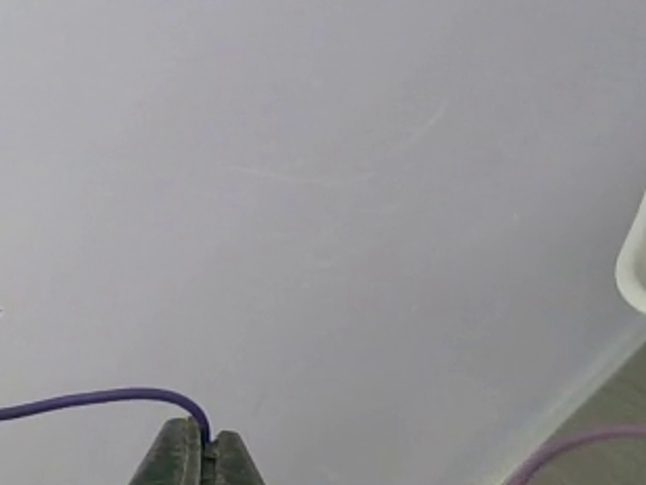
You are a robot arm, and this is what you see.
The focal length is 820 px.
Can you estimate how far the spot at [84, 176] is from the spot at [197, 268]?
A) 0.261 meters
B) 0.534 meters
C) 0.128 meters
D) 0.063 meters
C) 0.128 meters
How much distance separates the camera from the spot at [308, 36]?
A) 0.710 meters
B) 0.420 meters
A) 0.710 meters
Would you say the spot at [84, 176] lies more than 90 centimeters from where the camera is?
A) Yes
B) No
B) No
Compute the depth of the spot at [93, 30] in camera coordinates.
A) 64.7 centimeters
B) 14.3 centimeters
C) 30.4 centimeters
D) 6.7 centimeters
A) 64.7 centimeters
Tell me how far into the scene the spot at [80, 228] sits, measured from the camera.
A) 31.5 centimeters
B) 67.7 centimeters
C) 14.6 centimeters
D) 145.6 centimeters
B) 67.7 centimeters
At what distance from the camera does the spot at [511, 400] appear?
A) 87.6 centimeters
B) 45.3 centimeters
A) 87.6 centimeters
